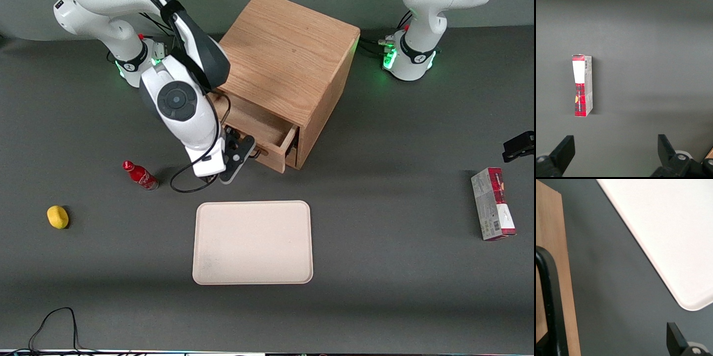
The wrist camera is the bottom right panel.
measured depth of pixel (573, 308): 8.6 inches
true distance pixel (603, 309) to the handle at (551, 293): 12.1 inches
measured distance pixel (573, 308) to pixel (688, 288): 10.1 inches
